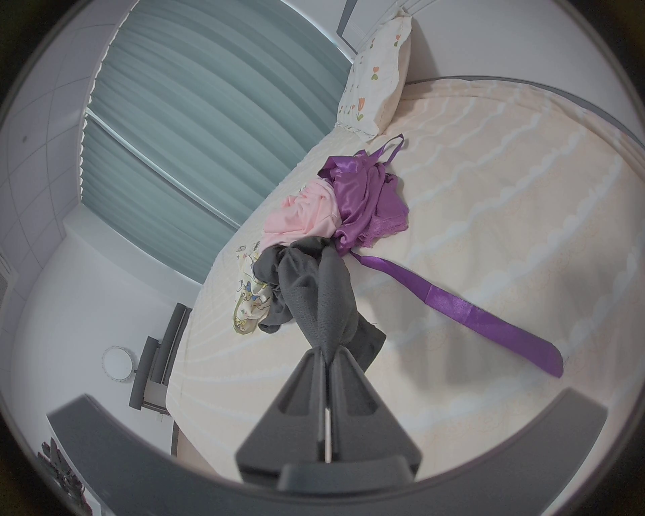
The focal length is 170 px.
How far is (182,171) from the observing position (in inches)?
50.81

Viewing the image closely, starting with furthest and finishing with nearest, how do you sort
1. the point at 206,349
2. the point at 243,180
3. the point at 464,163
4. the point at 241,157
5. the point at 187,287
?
the point at 187,287 > the point at 243,180 > the point at 241,157 > the point at 206,349 > the point at 464,163

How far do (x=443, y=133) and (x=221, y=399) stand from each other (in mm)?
750

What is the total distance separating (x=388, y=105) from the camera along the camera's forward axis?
1.232 feet

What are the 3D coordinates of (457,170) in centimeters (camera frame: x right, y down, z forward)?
(19.2, -12.4, 19.2)

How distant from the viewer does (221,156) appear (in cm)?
126.5

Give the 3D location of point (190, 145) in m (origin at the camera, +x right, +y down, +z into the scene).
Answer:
(-1.167, -0.993, 1.141)

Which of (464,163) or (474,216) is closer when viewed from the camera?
(474,216)

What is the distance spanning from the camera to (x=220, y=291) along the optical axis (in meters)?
0.784

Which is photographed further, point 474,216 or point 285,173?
point 285,173

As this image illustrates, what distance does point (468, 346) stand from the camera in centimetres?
10.5

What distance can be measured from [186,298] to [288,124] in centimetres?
272.2

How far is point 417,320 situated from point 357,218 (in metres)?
0.160

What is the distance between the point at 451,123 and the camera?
0.241 metres

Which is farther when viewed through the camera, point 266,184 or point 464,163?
point 266,184

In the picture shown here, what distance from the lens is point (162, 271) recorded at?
2.093m

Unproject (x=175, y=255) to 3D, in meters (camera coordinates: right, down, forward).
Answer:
(-2.116, -0.045, 2.057)

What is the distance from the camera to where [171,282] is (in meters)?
2.154

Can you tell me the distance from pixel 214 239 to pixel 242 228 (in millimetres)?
932

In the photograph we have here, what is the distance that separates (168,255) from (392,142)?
9.730 ft

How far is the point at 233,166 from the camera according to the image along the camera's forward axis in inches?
53.02

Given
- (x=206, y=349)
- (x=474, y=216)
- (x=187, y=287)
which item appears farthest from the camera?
(x=187, y=287)

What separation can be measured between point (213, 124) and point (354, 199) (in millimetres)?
1596
